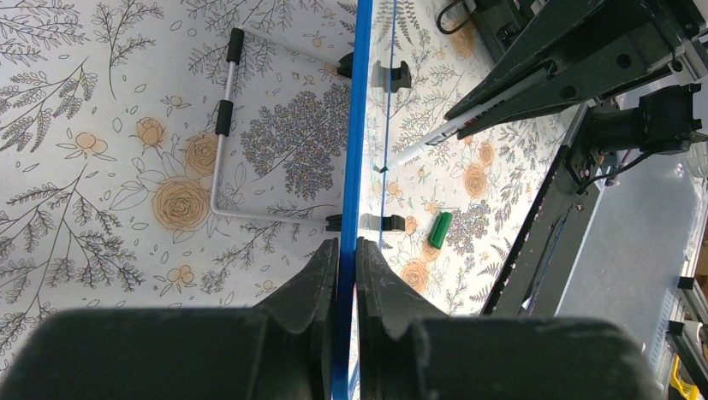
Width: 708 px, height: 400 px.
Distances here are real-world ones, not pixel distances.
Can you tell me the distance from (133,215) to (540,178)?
0.499m

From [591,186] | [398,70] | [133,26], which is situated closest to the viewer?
[133,26]

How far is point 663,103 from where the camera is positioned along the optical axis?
491 mm

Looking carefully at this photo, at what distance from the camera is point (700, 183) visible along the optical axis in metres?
0.888

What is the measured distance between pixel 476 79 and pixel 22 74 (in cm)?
42.8

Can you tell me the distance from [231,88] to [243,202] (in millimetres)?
91

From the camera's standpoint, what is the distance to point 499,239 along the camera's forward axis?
0.468 metres

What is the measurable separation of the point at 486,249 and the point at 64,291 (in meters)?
0.413

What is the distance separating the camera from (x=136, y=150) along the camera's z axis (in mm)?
256

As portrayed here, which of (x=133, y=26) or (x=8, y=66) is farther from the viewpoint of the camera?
(x=133, y=26)

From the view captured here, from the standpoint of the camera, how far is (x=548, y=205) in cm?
52.6

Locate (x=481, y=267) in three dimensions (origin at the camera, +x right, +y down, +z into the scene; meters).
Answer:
(0.156, 0.082, 0.447)

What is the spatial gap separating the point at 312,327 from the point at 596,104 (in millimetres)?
675

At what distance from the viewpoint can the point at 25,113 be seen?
225 mm

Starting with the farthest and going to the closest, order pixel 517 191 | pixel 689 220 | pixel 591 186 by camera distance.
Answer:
pixel 689 220 → pixel 591 186 → pixel 517 191

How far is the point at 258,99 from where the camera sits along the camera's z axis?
0.999ft

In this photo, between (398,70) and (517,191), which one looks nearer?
(398,70)

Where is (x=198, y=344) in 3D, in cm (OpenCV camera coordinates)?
(-1.4, 1.3, 3.3)

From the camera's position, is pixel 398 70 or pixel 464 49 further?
pixel 464 49

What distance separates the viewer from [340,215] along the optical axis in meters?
0.336

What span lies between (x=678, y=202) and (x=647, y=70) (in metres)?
0.877

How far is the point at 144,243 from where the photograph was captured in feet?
0.841

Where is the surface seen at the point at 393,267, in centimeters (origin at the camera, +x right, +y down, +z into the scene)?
(4.0, 6.9, 37.4)
